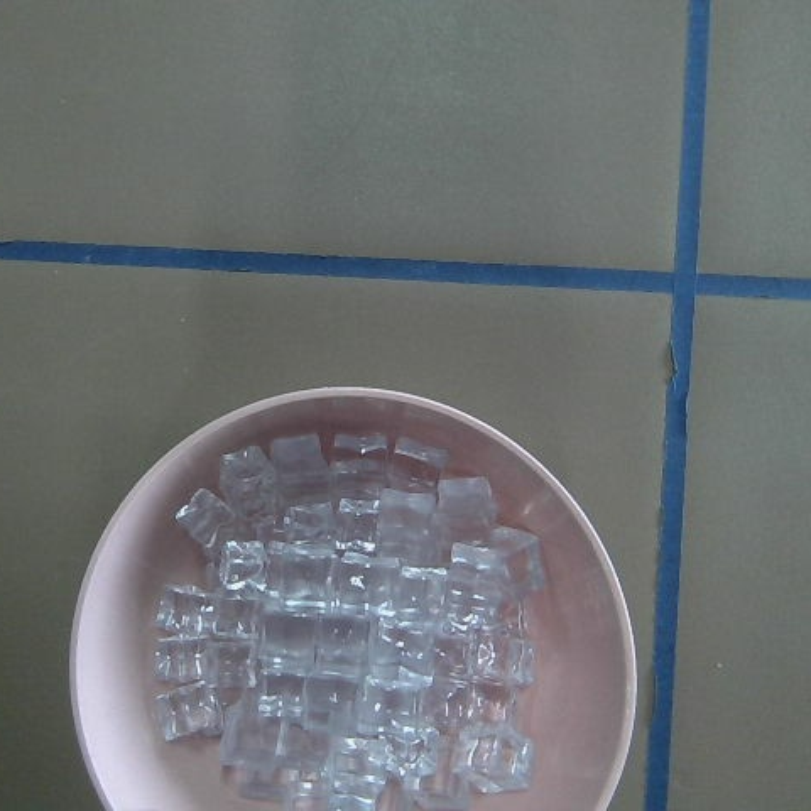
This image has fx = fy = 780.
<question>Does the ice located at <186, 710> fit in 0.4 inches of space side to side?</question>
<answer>no</answer>
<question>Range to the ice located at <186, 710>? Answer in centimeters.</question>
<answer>Depth: 33.2 centimeters.</answer>
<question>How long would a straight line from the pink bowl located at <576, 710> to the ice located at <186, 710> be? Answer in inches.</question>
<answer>Somewhere around 6.3 inches.</answer>
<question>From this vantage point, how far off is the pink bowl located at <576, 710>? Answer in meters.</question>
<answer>I'd say 0.306 meters.</answer>
